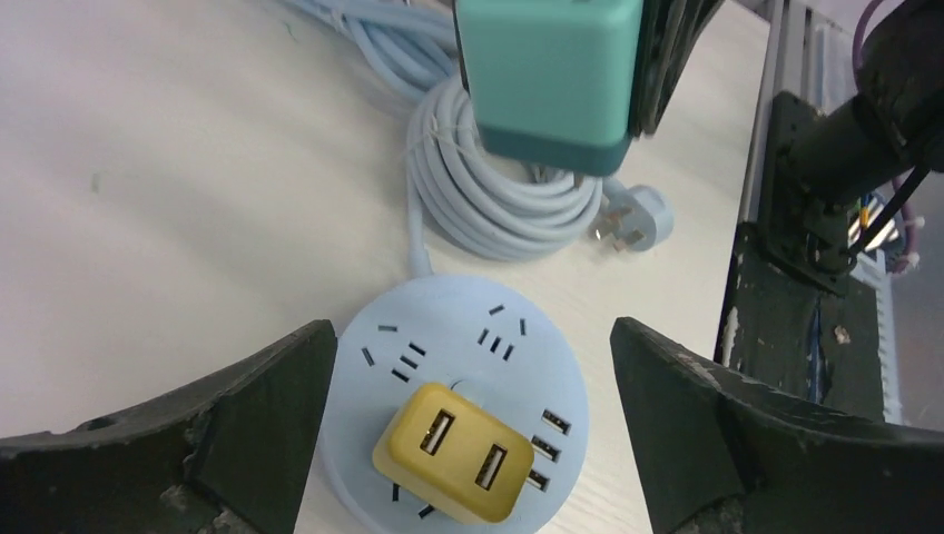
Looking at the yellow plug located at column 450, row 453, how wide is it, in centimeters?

Roughly 4 centimeters.

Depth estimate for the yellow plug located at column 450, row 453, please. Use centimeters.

Somewhere near 13 centimeters.

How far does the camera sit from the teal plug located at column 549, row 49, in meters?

It's about 0.10 meters away.

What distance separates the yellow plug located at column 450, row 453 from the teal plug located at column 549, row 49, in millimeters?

Around 104 millimeters, point to point.

